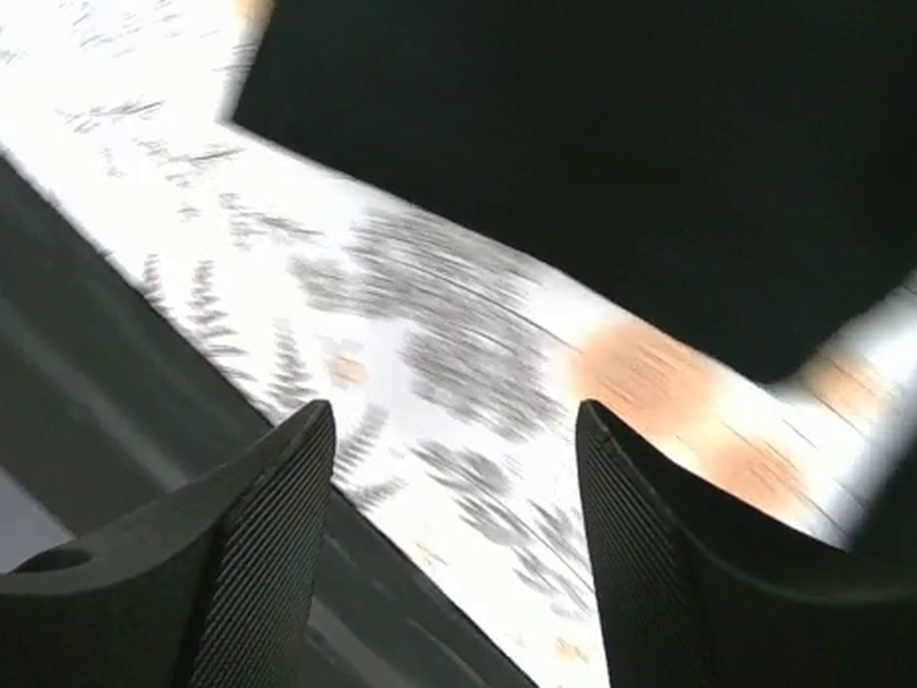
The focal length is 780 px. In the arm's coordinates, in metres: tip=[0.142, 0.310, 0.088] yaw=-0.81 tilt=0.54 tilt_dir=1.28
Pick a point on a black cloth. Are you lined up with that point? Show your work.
Black cloth: at (716, 73)
Spot straight below the gripper: (536, 280)
Offset right in the picture ≈ 0.042 m
Offset up in the picture ≈ 0.057 m
Picture right, in the arm's axes = (cos(yaw), sin(yaw)) = (cos(-0.81), sin(-0.81)) = (0.689, -0.724)
Picture up, in the arm's axes = (-sin(yaw), cos(yaw)) = (0.724, 0.689)
Move = offset right · picture right + offset up · picture up = 0.042 · (0.689, -0.724) + 0.057 · (0.724, 0.689) = (0.070, 0.009) m
Goal = tip + move = (0.142, 0.310) + (0.070, 0.009) = (0.212, 0.319) m
Length of the move = √(0.070² + 0.009²) = 0.071 m
Lined up (within 0.02 m)? 0.071 ≥ 0.02, so no
